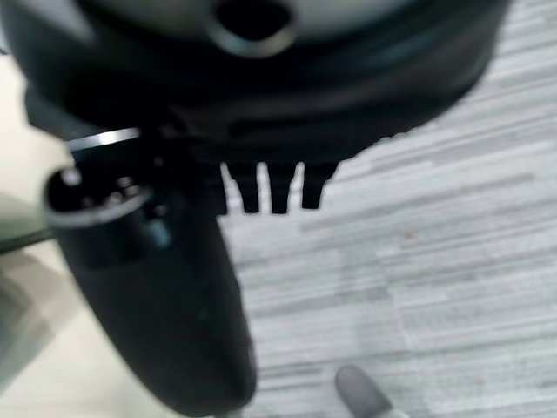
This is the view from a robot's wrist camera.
The point at (14, 88) lies at roughly 321 mm from the camera.
The point at (62, 134) is at a depth of 59 mm.
Between the point at (392, 239) and the point at (315, 68), the greater distance from the camera belongs to the point at (392, 239).
The depth of the point at (259, 247) is 700 mm.
